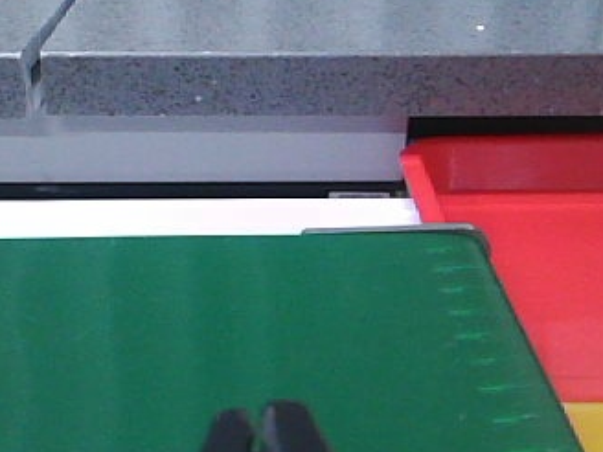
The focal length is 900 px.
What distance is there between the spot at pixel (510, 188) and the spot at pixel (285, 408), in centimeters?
Around 47.4 centimeters
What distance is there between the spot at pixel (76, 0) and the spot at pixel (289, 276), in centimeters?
Around 34.9 centimeters
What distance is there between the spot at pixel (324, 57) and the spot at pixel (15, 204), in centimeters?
Around 21.0 centimeters
